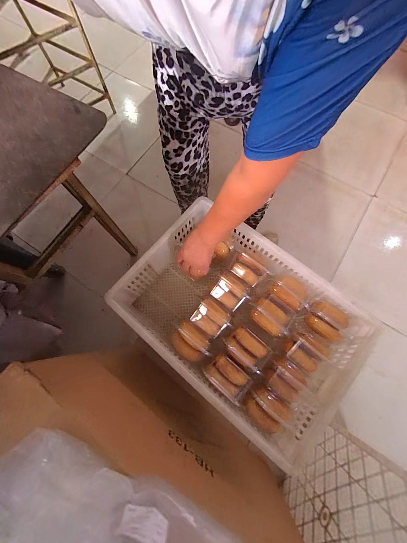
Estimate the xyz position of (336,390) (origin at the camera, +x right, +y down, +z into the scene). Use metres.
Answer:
(0.310, 0.276, 0.493)

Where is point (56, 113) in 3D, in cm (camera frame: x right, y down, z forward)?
(-25.7, -27.5, 37.1)

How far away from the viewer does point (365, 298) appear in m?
1.018

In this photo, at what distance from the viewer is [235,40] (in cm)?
20.4

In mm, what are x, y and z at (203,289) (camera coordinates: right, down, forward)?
(1, 61, 709)

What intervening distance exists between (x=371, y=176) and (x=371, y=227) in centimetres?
31.6

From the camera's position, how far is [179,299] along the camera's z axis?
713 millimetres

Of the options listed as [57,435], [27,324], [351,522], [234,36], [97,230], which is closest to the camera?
[234,36]

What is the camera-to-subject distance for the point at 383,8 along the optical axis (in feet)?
0.450

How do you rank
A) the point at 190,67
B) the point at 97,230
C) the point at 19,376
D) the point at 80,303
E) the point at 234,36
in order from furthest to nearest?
the point at 97,230
the point at 80,303
the point at 190,67
the point at 19,376
the point at 234,36

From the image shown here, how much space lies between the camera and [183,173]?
699 mm

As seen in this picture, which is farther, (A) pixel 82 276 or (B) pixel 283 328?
(A) pixel 82 276

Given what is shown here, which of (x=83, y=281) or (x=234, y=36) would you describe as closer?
(x=234, y=36)

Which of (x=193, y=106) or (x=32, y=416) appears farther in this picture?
(x=193, y=106)

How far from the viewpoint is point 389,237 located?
1.093 metres

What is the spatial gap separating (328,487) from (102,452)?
2.065 feet

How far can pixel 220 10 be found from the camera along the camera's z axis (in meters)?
0.180

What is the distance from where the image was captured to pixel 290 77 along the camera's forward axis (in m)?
0.198

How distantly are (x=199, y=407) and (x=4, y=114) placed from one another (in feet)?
3.122

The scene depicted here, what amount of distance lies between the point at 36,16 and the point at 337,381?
212.0 cm

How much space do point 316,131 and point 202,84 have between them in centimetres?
31.6

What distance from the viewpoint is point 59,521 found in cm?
19.3

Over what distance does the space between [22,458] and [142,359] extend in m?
0.682
